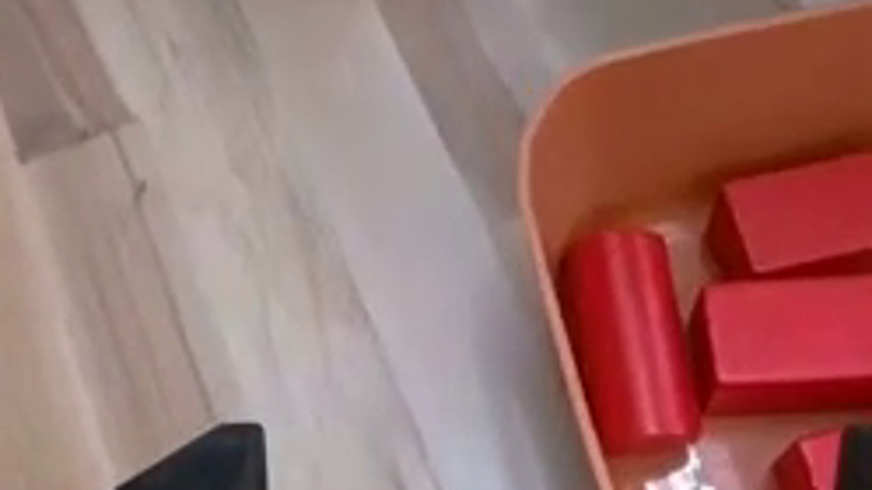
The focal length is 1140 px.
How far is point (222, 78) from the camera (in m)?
0.385
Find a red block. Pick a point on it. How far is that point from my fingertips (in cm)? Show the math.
Where the fingertips would meet: at (544, 477), depth ≈ 10.9 cm
Red block: at (852, 211), depth ≈ 31.9 cm
Ahead = object depth − fingertip depth = 31.9 − 10.9 = 21.0 cm
Right of the fingertips ≈ 10.7 cm
Down from the fingertips ≈ -3.9 cm
Distance = √(ahead² + right² + down²) = √(21.0² + 10.7² + (-3.9)²) = 23.9 cm
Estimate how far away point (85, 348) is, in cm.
35.0
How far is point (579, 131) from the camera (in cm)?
31.1
